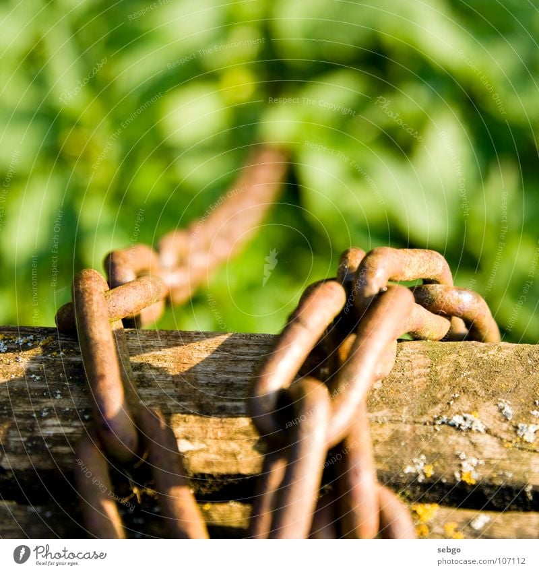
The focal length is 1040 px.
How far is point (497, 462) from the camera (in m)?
0.250
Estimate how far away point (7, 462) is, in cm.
24.8
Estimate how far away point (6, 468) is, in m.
0.248
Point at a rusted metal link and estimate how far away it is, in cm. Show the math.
Pixel: (102, 366)
Endpoints: (83, 271), (122, 461)
Span in pixels = sqrt((122 - 83)**2 + (461 - 271)**2) = 194 px
Physical span ~ 4.6 cm
Distance from the camera = focal length * physical span / span in pixels = 1040 * 4.6 / 194 = 24.7 cm
